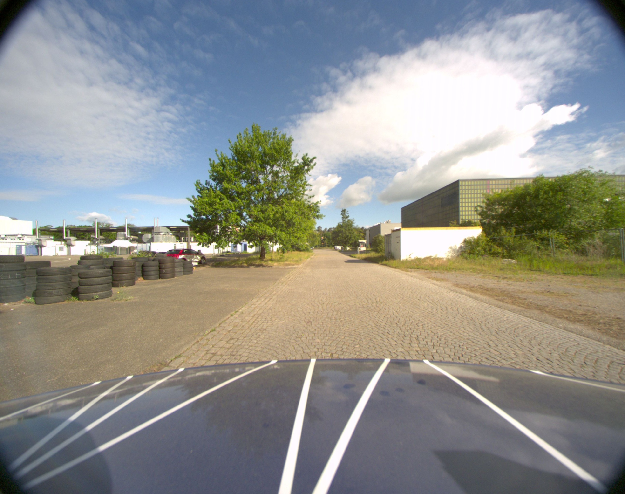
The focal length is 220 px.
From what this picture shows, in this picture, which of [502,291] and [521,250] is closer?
[502,291]

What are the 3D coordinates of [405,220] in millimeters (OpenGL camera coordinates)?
(21283, 6624, -50862)

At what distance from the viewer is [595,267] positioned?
10.6m

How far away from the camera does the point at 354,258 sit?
2770 cm

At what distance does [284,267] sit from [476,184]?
2978cm

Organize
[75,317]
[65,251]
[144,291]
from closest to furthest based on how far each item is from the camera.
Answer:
[75,317] → [144,291] → [65,251]

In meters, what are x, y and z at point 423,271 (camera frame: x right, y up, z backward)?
(6.28, -1.27, -12.58)

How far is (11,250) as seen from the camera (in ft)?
180

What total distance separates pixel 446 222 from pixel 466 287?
30445 millimetres

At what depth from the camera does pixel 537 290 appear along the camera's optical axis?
7182 mm

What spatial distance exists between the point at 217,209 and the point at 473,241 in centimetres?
1856

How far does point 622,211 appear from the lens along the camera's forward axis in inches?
576

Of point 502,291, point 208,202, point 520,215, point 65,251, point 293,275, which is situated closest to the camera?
point 502,291

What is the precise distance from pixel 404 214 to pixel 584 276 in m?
44.3

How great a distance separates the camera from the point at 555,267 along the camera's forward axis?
11.7 meters

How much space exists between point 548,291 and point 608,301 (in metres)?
1.26

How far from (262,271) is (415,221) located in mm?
39704

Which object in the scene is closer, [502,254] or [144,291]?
[144,291]

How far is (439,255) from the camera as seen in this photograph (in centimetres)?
1676

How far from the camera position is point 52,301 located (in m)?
5.76

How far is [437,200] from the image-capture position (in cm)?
3674

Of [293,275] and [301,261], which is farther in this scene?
[301,261]

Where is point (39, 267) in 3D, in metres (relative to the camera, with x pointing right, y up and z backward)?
(-8.25, -0.55, -6.59)
